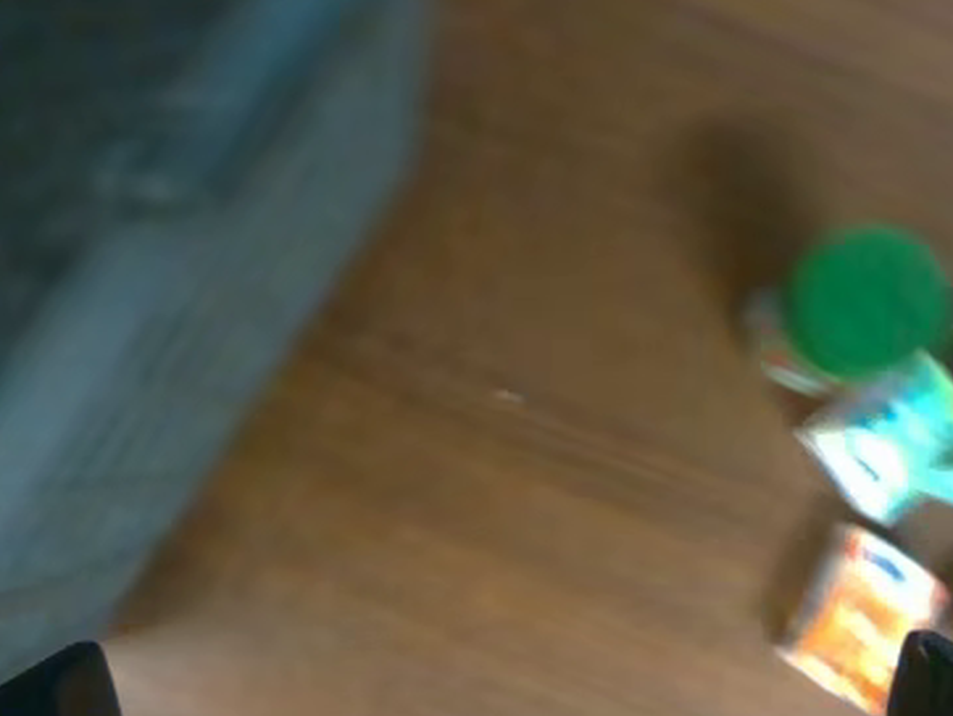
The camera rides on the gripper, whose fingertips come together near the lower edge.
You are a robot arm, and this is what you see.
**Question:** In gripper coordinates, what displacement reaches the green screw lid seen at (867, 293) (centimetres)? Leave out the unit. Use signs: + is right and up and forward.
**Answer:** [15.4, -5.5, 27.9]

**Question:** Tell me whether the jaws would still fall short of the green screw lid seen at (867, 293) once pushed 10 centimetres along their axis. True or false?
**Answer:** True.

